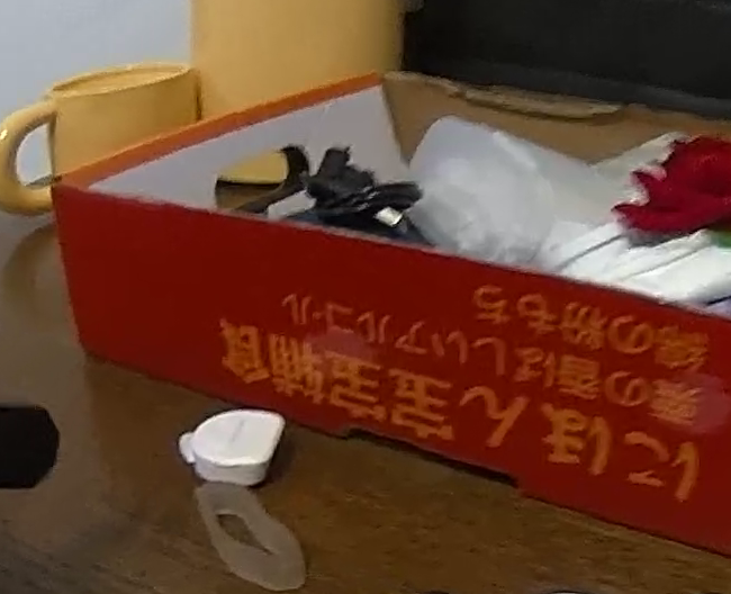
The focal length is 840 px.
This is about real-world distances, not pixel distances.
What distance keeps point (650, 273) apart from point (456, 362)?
0.062m

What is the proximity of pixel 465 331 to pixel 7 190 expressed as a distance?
0.360 meters

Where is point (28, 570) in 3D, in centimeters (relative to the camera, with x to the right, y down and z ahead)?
(-9.8, 7.1, 21.3)

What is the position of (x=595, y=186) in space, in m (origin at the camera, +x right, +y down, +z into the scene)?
(0.088, -0.044, 0.315)

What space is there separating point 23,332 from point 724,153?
0.296 meters

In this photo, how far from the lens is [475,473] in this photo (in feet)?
0.791

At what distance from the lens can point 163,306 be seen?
28.4cm

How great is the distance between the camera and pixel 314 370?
10.02 inches

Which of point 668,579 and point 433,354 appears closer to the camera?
point 668,579

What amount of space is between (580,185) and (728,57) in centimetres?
23.8

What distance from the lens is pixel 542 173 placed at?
29.6 cm

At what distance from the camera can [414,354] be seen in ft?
0.753

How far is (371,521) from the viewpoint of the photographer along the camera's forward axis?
0.225 meters

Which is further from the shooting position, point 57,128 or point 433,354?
point 57,128

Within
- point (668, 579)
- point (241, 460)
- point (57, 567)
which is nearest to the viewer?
point (668, 579)

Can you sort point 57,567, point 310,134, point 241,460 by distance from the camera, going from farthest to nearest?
point 310,134
point 241,460
point 57,567

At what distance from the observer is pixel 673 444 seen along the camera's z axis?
0.637 ft

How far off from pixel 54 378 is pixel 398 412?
15.2 centimetres

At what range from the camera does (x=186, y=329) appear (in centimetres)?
28.3

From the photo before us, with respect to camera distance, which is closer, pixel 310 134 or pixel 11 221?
pixel 310 134

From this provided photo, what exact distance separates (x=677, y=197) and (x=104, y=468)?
19.6 cm

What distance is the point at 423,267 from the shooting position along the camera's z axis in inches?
8.49

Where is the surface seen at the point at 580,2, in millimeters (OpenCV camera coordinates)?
(133, -199, 521)
